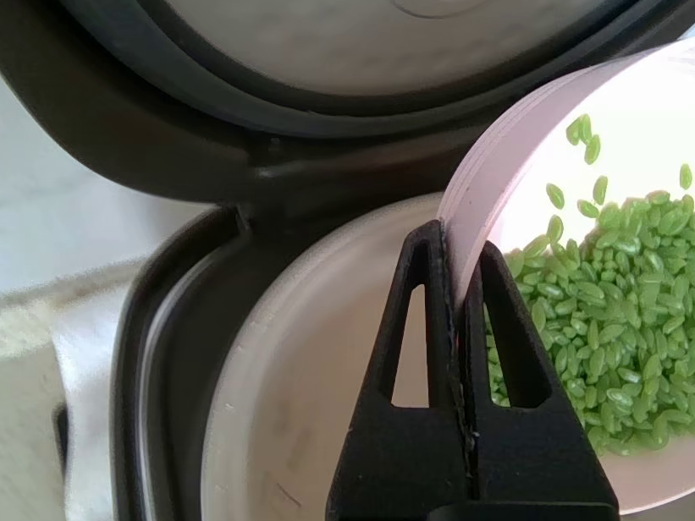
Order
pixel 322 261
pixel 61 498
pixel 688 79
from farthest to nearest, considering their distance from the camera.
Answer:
pixel 61 498
pixel 322 261
pixel 688 79

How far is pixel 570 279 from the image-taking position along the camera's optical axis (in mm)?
174

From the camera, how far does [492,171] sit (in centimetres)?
12.2

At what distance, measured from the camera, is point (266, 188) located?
0.24m

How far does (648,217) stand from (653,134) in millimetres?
27

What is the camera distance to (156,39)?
0.19 m

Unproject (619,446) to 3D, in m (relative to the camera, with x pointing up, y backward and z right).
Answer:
(-0.061, -0.173, 0.089)

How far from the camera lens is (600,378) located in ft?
0.57

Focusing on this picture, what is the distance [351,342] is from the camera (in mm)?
236

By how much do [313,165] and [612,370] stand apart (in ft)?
0.47

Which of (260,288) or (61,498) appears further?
(61,498)

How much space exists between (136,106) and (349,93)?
8.0cm

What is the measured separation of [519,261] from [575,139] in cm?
4.1

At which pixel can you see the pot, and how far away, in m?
(297, 377), 0.211 m

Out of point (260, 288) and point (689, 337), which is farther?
point (260, 288)

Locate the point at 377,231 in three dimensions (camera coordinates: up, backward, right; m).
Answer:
(0.013, -0.237, 0.014)

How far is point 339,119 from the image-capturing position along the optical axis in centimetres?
23.0

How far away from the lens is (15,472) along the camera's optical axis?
353 millimetres
